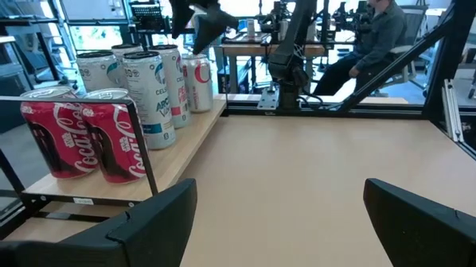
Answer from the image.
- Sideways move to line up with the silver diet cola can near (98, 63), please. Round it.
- In the left-right direction, the silver diet cola can near (98, 63) is displaced from the claw by 0.26 m left.
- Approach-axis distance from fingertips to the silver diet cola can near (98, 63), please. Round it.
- Counting only the direction the gripper points, the silver diet cola can near (98, 63) is ahead of the jaw tips by 0.32 m.
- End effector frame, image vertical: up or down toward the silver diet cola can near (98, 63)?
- To point right at the silver diet cola can near (98, 63), the image-frame shift for the gripper is up.
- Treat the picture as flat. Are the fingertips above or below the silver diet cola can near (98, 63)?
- In the picture, the fingertips are below the silver diet cola can near (98, 63).
